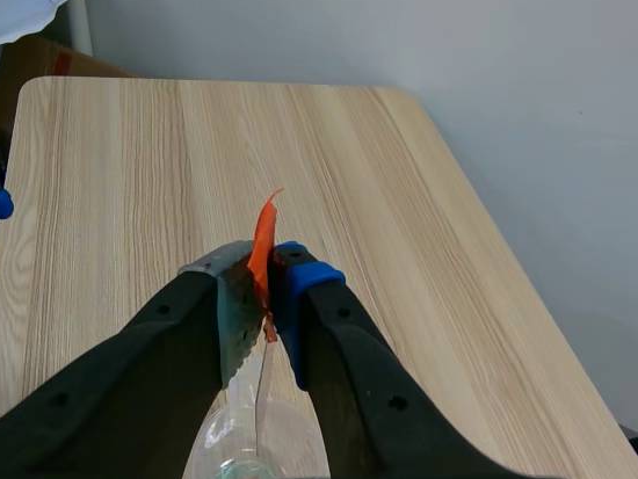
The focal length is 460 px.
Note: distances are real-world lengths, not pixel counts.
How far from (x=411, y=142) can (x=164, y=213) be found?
38.8 centimetres

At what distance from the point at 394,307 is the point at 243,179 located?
9.74 inches

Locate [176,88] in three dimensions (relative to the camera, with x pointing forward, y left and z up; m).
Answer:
(0.659, 0.207, 0.220)

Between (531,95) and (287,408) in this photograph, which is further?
(531,95)

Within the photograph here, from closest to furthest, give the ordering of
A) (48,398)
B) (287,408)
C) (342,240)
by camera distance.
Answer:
(48,398) < (287,408) < (342,240)

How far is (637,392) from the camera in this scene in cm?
111.3

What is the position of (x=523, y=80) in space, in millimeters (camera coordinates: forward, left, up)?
(716, -321, 249)

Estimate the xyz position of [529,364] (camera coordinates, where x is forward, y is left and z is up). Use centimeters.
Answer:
(49.7, -23.2, -13.8)

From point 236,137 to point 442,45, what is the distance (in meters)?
0.365

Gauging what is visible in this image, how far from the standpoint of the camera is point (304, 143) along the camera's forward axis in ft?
2.122

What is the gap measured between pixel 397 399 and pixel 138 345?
4.3 centimetres

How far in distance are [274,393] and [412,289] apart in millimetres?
205

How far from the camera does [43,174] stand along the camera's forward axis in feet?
1.686

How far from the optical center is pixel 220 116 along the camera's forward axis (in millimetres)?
642

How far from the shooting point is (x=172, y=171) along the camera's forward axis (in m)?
0.560

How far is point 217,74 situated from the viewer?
2.846 ft

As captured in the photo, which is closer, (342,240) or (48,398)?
(48,398)

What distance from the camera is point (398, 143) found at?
2.273ft

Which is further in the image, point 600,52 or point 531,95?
point 531,95

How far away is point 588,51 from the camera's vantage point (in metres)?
0.661

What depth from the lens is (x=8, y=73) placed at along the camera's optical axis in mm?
892

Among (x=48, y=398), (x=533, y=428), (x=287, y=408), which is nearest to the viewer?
(x=48, y=398)

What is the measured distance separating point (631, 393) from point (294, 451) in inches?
43.55
